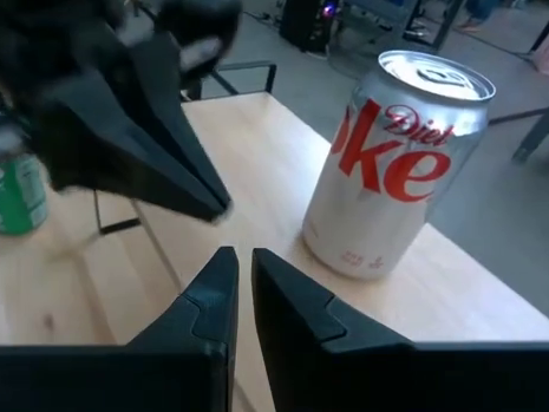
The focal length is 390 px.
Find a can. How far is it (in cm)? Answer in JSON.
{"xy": [416, 121], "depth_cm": 17.4}
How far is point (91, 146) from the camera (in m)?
0.160
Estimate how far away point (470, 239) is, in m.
1.790
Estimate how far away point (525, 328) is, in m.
0.227
